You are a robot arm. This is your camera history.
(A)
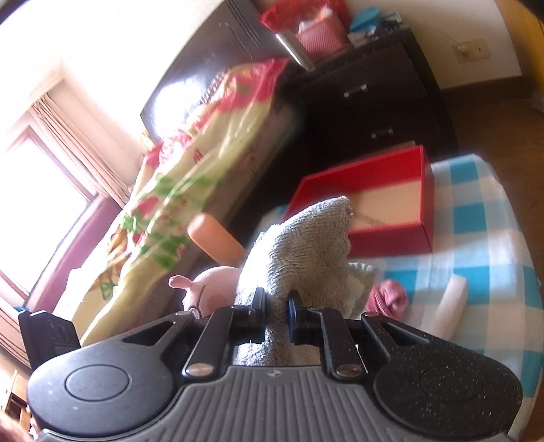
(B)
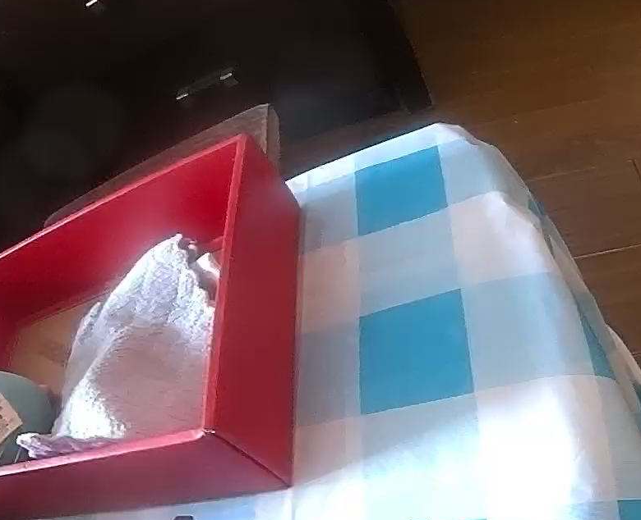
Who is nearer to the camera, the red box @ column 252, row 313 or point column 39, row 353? The red box @ column 252, row 313
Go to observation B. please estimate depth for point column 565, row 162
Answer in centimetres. 68 cm
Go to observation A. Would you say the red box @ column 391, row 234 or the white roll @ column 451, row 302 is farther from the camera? The red box
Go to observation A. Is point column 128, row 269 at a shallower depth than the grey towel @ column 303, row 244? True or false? False
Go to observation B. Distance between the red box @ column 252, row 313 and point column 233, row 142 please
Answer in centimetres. 11 cm
